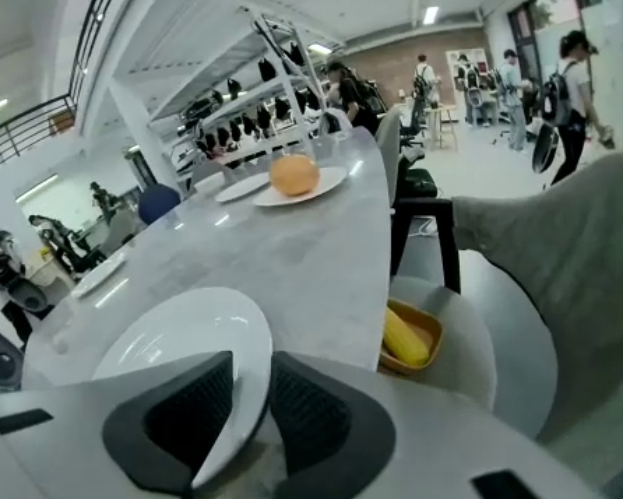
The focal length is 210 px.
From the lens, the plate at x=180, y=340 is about 12.7 centimeters away.
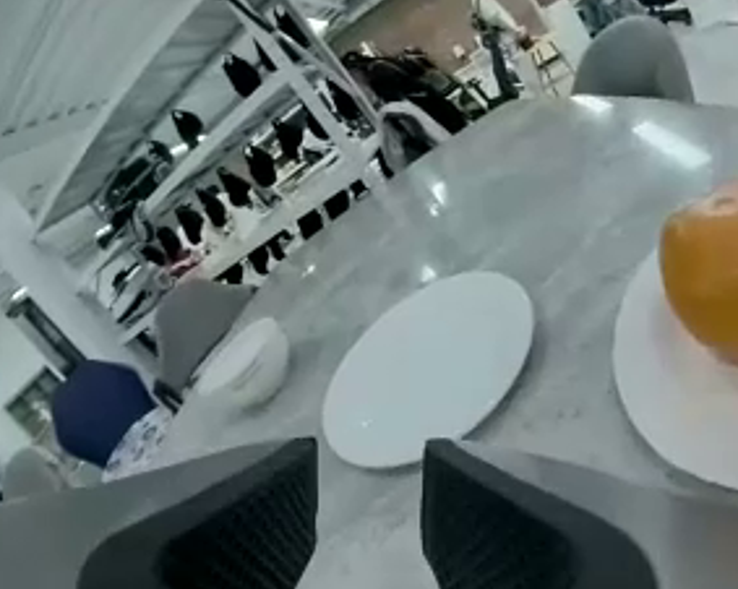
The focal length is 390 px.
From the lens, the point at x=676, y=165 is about 22.1 centimeters away.
